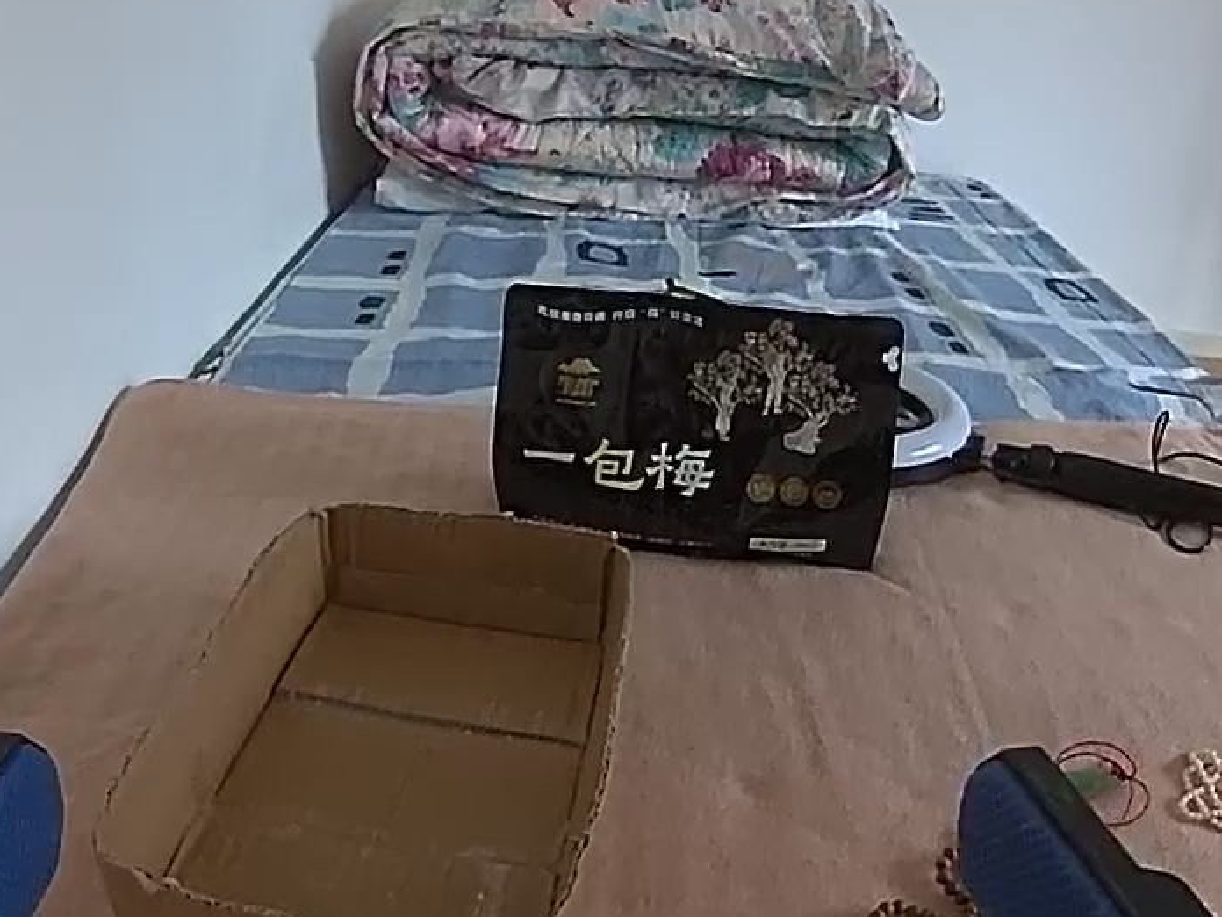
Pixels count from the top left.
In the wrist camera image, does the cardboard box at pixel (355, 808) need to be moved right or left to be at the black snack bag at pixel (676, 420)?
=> Right
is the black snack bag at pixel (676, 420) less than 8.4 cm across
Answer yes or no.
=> No
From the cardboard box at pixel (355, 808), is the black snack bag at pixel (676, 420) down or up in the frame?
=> Up
